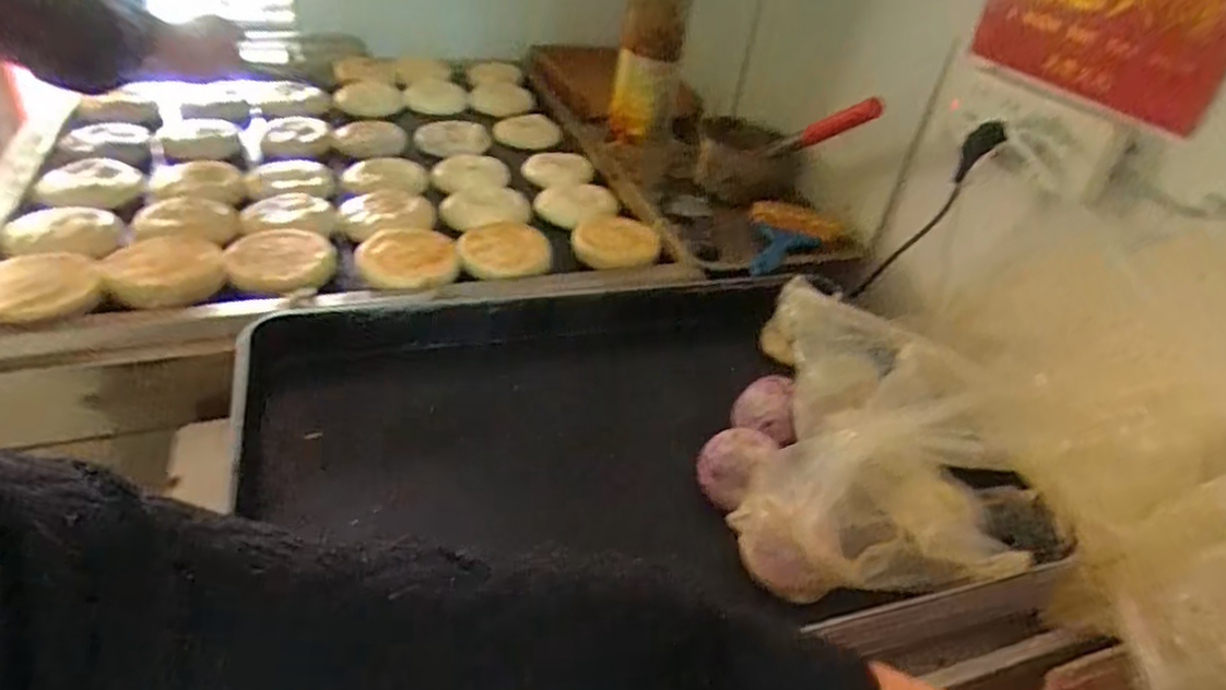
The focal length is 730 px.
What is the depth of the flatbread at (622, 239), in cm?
84.2
